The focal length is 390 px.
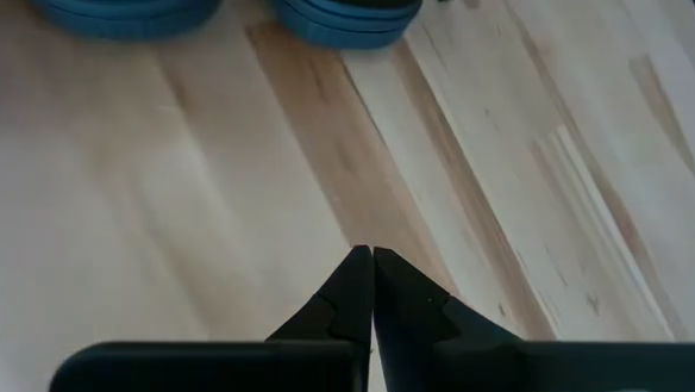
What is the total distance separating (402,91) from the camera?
220 millimetres

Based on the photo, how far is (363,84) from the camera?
8.32 inches

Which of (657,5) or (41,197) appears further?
(657,5)

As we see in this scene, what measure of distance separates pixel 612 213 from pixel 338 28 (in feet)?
0.724

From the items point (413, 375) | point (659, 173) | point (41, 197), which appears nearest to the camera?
point (413, 375)

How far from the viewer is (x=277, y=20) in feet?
0.657

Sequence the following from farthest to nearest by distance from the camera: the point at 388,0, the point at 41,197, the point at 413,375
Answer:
the point at 388,0
the point at 41,197
the point at 413,375

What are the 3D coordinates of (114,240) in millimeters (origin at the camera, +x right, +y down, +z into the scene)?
(-94, 18, 153)

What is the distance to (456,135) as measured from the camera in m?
0.227

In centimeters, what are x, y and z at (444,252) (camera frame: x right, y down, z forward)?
(5.2, 3.0, 20.8)

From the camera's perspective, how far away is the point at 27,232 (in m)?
0.143

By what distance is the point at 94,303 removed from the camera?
14.6 centimetres

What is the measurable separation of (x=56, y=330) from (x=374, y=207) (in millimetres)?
142

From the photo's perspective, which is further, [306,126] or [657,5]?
[657,5]

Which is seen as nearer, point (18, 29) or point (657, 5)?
point (18, 29)

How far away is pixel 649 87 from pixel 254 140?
0.319 metres

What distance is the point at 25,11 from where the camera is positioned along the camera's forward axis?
0.158m

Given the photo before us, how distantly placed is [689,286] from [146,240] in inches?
13.90

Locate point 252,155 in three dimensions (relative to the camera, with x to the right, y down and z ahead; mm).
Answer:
(-44, -19, 180)

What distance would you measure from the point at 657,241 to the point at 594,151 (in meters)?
0.080

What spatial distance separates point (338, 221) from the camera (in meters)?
0.189

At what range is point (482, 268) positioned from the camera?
214 mm
